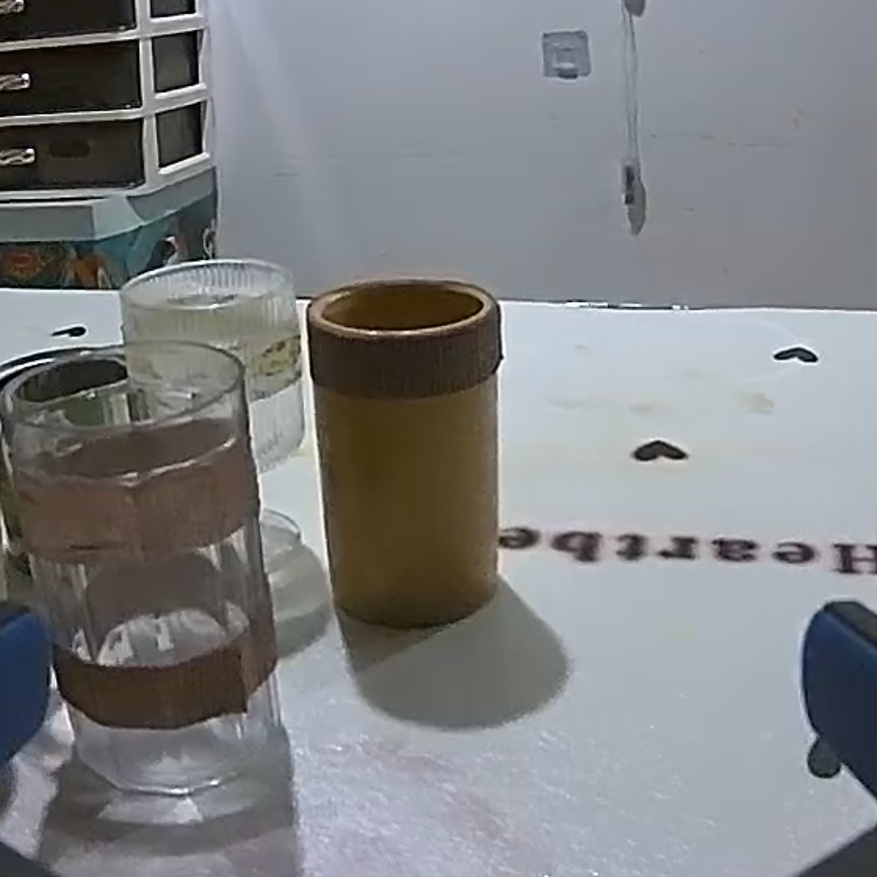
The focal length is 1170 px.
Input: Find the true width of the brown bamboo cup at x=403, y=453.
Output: ~6.6 centimetres
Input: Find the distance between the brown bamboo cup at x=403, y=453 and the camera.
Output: ~41.8 centimetres
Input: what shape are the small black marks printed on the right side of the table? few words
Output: Small hearts
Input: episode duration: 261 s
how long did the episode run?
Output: The episode ran for 261 s.
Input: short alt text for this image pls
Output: Cups on a white tabletop
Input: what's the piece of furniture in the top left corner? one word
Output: Drawers
